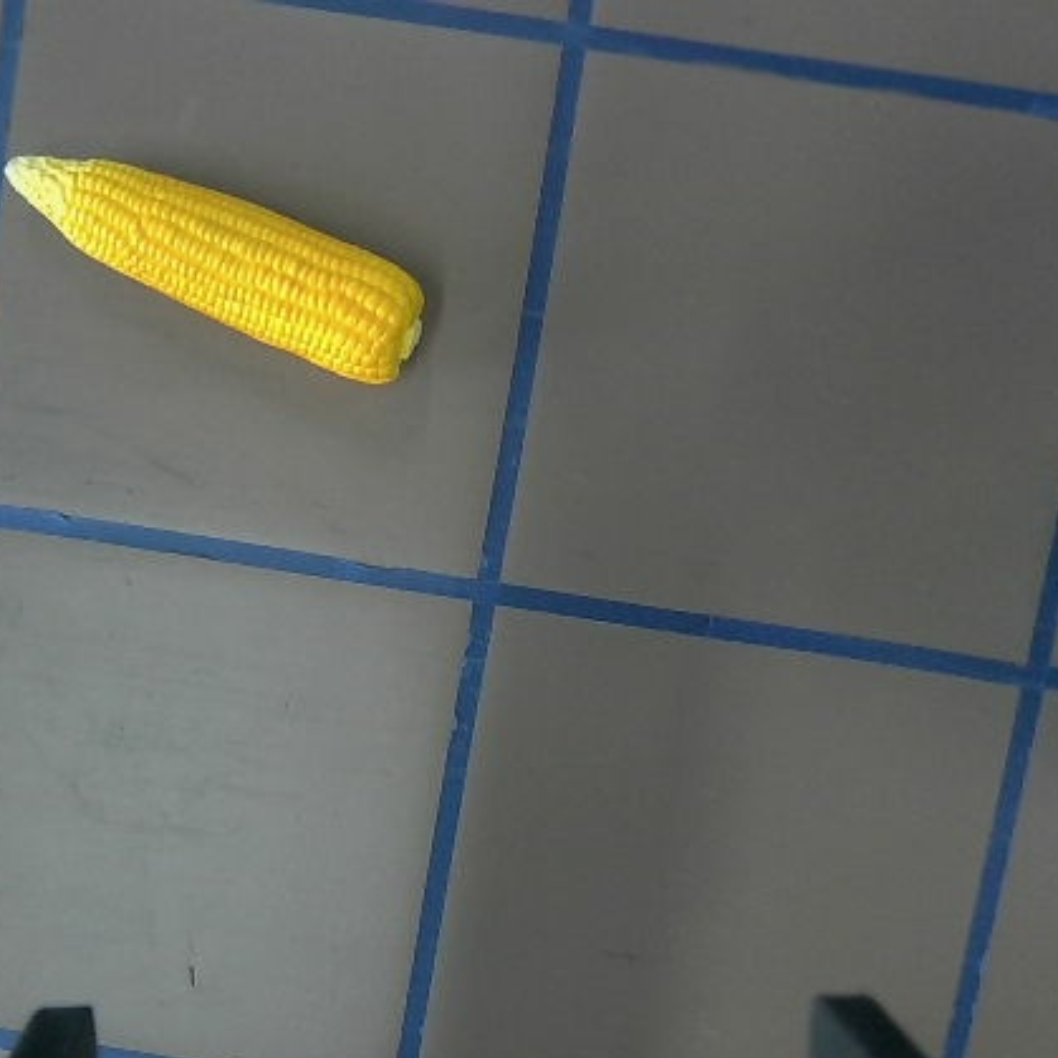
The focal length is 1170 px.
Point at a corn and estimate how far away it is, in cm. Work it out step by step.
Location: (286, 284)
Edge pixels: (7, 164), (418, 340)
Span in pixels = √((418 - 7)² + (340 - 164)²) = 447 px
Real span ≈ 18.4 cm
Depth = focal length · real span / span in pixels = 1170 · 18.4 / 447 = 48.2 cm
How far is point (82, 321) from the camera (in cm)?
50.9
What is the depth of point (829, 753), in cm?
51.0
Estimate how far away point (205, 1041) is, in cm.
53.3
